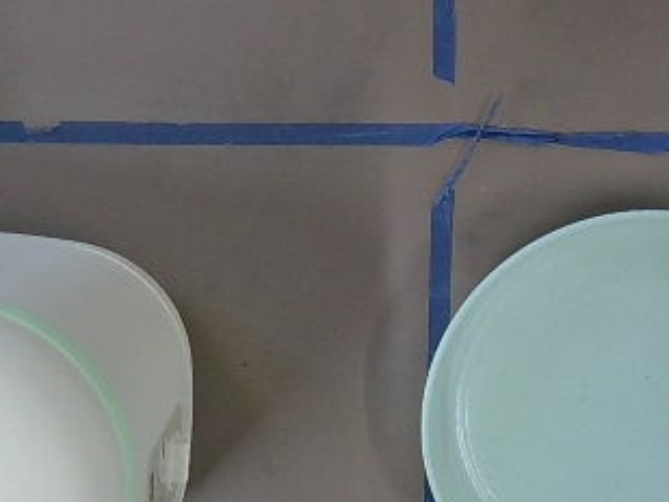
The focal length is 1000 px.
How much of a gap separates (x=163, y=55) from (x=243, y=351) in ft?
0.46

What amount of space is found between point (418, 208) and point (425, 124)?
38mm

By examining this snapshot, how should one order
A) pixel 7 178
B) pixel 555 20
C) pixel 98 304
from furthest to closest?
pixel 7 178 → pixel 555 20 → pixel 98 304

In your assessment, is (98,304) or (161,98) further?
(161,98)

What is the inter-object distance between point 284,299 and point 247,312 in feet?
0.06

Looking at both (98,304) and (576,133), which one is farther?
(576,133)

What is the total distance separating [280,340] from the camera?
0.47 m

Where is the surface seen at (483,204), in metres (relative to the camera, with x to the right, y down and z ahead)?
(0.068, -0.021, 0.456)

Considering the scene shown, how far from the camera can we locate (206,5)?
44.8 centimetres

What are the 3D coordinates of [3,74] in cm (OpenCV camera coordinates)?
(-14.8, -7.9, 46.1)

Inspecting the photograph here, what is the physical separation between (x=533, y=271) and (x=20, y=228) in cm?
23.7

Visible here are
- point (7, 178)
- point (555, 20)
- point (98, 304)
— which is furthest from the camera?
point (7, 178)

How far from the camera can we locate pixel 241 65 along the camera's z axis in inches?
17.80

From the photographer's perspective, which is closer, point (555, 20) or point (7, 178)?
point (555, 20)

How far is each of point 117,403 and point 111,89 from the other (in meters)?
0.18

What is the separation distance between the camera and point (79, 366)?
320 millimetres

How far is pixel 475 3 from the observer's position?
1.442ft

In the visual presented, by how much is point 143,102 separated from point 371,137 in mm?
103

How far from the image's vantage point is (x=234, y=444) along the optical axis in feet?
1.59

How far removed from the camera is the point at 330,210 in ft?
1.51

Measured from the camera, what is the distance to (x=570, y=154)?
449 millimetres

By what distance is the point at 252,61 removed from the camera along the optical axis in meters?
0.45

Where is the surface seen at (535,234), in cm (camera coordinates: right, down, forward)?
(9.3, -0.8, 45.7)
